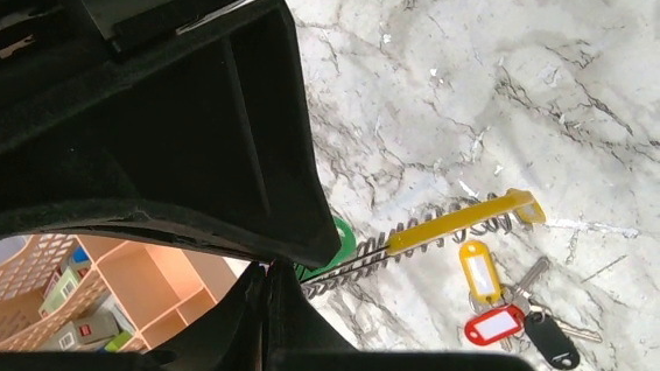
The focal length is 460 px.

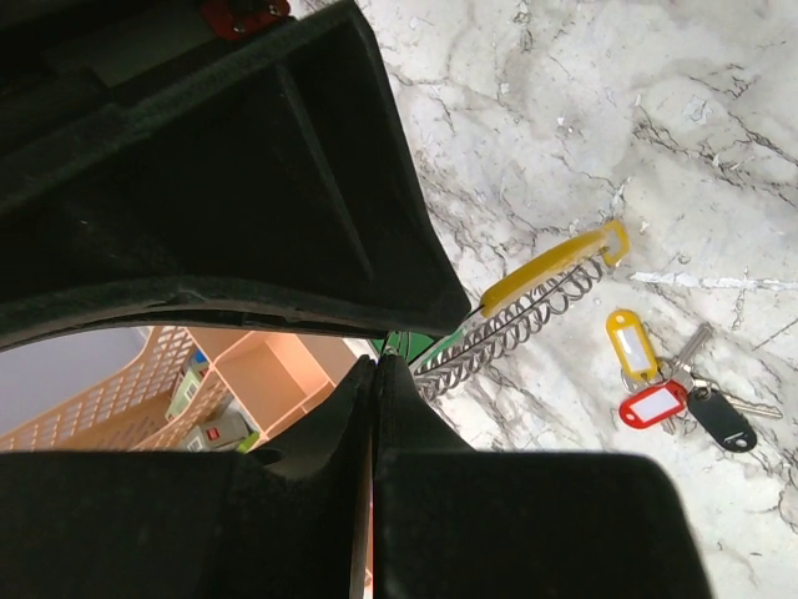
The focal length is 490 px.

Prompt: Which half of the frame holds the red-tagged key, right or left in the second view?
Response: right

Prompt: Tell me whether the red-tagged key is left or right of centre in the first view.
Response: right

